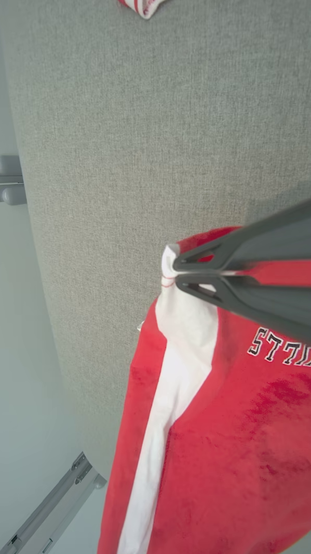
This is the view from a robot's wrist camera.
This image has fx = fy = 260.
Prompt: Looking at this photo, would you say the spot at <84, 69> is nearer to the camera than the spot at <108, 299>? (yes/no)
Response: yes

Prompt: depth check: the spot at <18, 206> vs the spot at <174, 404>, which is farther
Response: the spot at <18, 206>

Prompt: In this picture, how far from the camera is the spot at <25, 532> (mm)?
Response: 751 millimeters

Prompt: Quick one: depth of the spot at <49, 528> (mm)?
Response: 755 millimeters

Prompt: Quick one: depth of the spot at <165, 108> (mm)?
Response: 209 millimeters

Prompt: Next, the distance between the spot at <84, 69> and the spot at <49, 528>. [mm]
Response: 1136 millimeters

